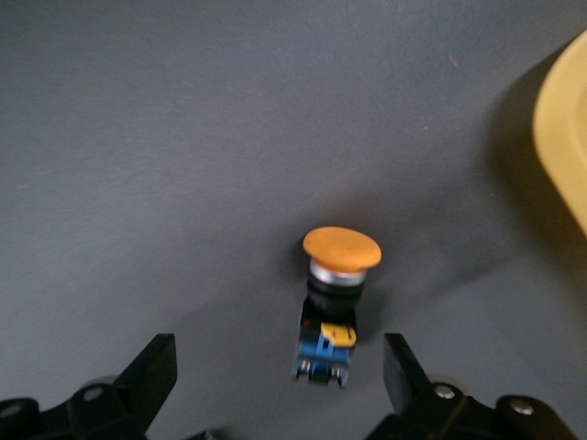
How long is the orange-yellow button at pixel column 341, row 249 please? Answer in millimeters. It's 38 mm long.
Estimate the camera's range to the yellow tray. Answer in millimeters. It's roughly 135 mm from the lens.
